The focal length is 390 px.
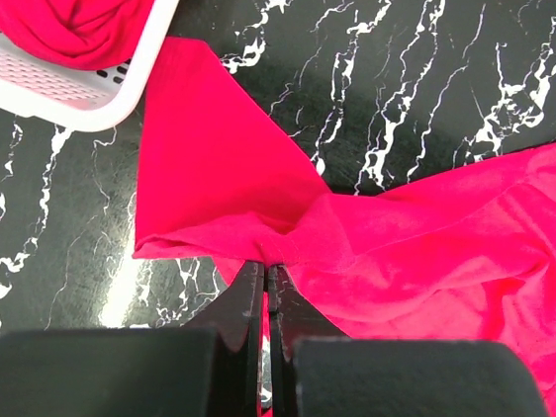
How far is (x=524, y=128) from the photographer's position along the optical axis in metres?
0.393

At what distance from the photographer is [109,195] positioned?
0.359 m

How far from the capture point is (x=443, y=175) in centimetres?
37.9

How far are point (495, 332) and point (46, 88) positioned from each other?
0.461 m

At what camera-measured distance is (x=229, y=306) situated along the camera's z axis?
9.6 cm

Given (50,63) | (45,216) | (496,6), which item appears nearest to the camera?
(50,63)

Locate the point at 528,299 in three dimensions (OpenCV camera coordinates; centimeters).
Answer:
(25.1, 9.2, 38.3)

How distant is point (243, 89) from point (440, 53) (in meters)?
0.194

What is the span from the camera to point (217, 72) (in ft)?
1.149

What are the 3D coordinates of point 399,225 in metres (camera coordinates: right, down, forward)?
(0.107, 0.015, 0.341)

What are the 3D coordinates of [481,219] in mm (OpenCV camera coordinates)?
(201, 11, 383)

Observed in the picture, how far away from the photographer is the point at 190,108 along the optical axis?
35.4cm

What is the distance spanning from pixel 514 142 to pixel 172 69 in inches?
13.50

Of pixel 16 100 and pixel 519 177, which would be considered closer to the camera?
pixel 16 100

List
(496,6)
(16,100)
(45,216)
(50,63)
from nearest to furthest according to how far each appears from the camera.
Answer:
1. (16,100)
2. (50,63)
3. (45,216)
4. (496,6)

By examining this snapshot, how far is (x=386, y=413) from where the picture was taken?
3.6 centimetres

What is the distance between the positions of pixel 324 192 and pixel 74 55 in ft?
0.801

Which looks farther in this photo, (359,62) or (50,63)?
(359,62)

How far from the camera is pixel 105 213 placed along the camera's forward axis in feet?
1.181

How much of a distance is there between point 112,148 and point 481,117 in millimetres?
359

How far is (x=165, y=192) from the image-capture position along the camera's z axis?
35.2 cm

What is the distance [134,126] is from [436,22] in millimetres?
304

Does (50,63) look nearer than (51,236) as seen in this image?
Yes
